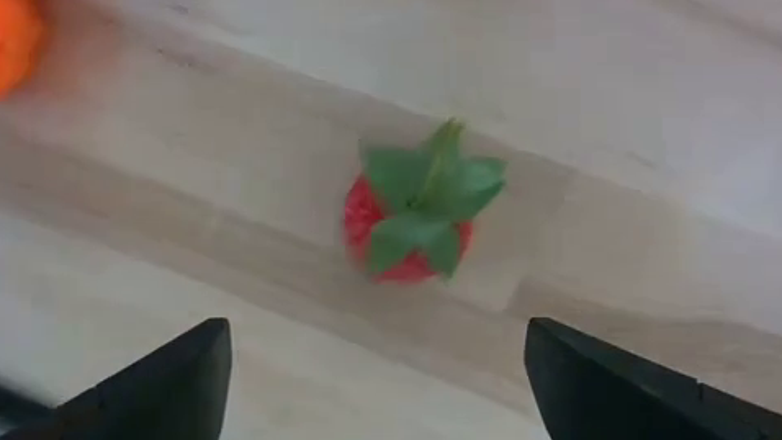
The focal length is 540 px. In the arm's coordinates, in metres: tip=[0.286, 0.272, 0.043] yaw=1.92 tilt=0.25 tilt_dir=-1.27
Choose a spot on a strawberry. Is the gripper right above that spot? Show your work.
Strawberry: pixel (422, 188)
Where the gripper would land: (410, 295)
Gap right in the picture: about 0.001 m
Gap up in the picture: about 0.027 m
Picture right, in the arm's axes = (cos(yaw), sin(yaw)) = (cos(1.92), sin(1.92)) = (-0.342, 0.940)
Picture up, in the arm's axes = (-sin(yaw), cos(yaw)) = (-0.940, -0.342)
Move = gap right * picture right + gap up * picture up = 0.001 * (-0.342, 0.940) + 0.027 * (-0.940, -0.342) = (-0.026, -0.008) m
New position = tip + move = (0.286, 0.272) + (-0.026, -0.008) = (0.260, 0.264) m
Distance to move = sqrt((-0.026)^2 + (-0.008)^2) = 0.027 m
Lined up (within 0.02 m)? 0.027 >= 0.02, so no
